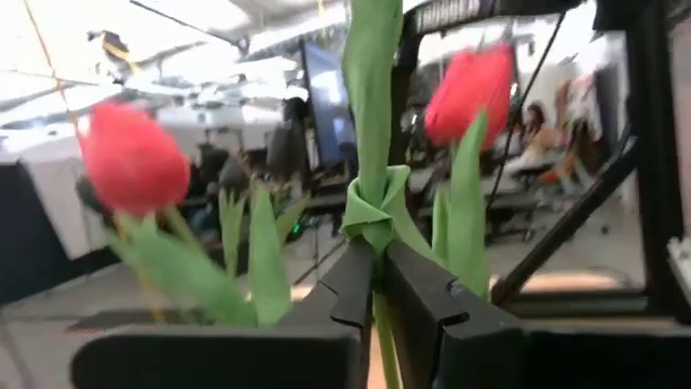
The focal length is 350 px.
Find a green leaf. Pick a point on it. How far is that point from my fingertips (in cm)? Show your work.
Where the fingertips would meet: pixel (380, 259), depth ≈ 11.0 cm
Green leaf: pixel (270, 284), depth ≈ 14.2 cm
Ahead = object depth - fingertip depth = 14.2 - 11.0 = 3.2 cm
Right of the fingertips ≈ -4.2 cm
Down from the fingertips ≈ 1.6 cm
Straight-line distance = √(ahead² + right² + down²) = √(3.2² + (-4.2)² + 1.6²) = 5.5 cm
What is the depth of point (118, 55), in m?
3.993
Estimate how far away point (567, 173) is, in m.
3.737
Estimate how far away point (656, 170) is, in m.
0.439
